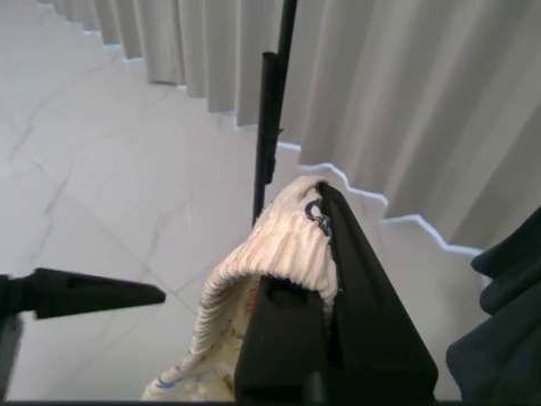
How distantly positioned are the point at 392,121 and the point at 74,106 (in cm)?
140.5

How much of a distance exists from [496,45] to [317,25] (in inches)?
22.57

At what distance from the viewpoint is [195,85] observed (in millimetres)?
1788

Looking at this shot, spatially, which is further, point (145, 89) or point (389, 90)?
point (145, 89)

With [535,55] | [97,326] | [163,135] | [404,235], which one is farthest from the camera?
[163,135]

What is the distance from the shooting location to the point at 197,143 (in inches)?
63.09

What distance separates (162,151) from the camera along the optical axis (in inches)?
60.83

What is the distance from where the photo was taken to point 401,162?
1.280 m

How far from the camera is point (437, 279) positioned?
1.221 m

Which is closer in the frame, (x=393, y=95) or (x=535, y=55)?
(x=535, y=55)

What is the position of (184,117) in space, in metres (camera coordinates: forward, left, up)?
(1.721, 0.405, 0.401)

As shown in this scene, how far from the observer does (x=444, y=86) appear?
3.424 feet

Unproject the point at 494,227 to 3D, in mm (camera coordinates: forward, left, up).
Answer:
(1180, -744, -80)

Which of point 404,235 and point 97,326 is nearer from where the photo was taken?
point 97,326

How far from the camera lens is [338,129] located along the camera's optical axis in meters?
1.426

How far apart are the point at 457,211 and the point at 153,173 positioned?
3.732 feet

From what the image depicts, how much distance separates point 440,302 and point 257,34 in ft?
3.868

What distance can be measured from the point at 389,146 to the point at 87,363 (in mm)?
1152

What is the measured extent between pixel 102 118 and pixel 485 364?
5.468ft

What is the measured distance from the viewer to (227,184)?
144.6 centimetres

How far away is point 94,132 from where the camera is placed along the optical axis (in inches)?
62.18

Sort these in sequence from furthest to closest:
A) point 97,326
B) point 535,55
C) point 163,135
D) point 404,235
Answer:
point 163,135, point 404,235, point 97,326, point 535,55

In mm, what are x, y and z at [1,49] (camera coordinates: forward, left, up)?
(1955, 1435, 823)
